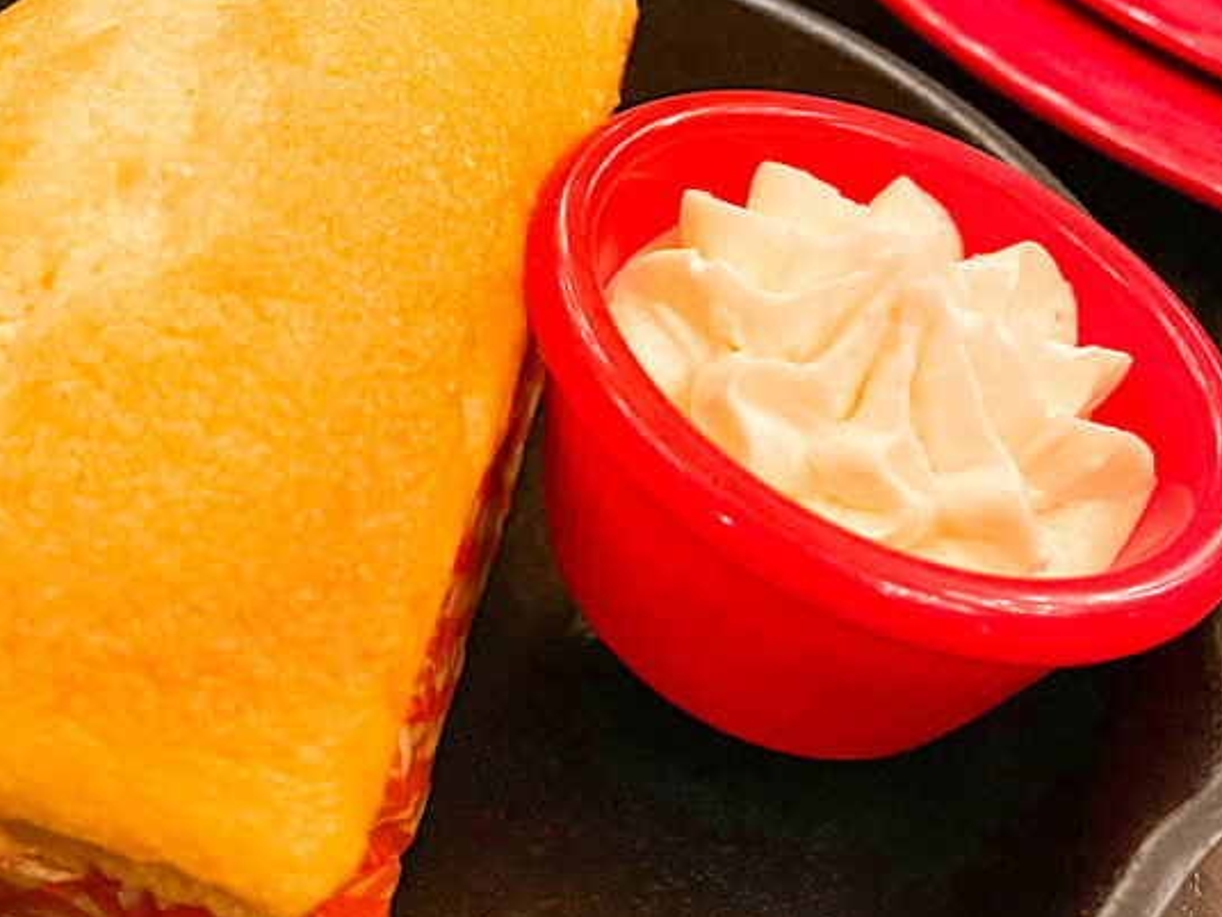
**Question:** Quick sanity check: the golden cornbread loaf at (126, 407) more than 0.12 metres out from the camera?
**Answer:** yes

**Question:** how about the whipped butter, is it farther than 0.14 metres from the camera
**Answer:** yes

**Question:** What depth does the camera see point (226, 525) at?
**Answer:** 0.22 metres

